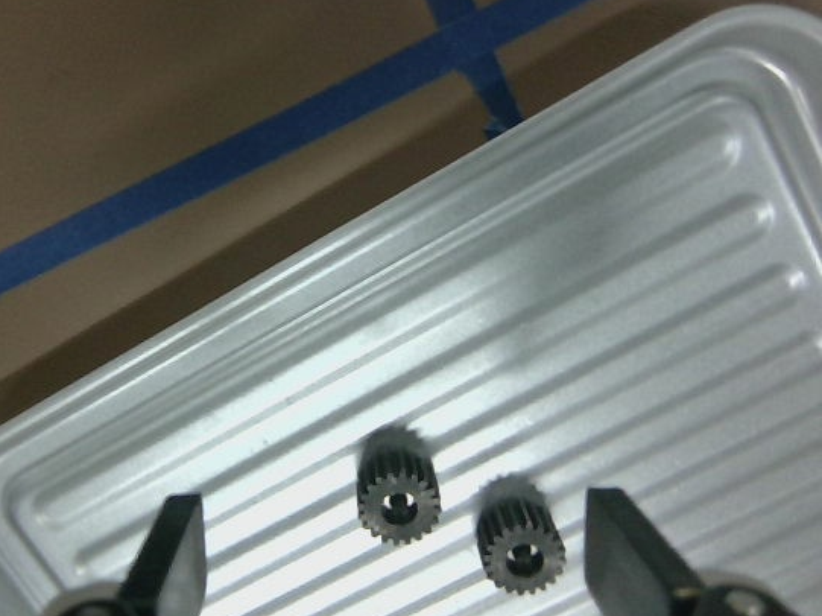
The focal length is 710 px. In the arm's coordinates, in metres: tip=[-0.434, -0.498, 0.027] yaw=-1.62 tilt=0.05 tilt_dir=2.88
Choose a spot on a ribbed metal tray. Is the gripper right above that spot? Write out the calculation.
Ribbed metal tray: at (307, 329)
Going straight down, the gripper lands at: (386, 477)
Offset right in the image ≈ -0.020 m
Offset up in the image ≈ 0.036 m
Image right, in the arm's axes = (cos(yaw), sin(yaw)) = (cos(-1.62), sin(-1.62)) = (-0.049, -0.999)
Image up, in the arm's axes = (-sin(yaw), cos(yaw)) = (0.999, -0.049)
Move = offset right · image right + offset up · image up = -0.020 · (-0.049, -0.999) + 0.036 · (0.999, -0.049) = (0.037, 0.018) m
Target = tip + move = (-0.434, -0.498) + (0.037, 0.018) = (-0.397, -0.480) m
Length of the move = √(0.037² + 0.018²) = 0.041 m
Lined up (within 0.02 m)? 0.041 ≥ 0.02, so no
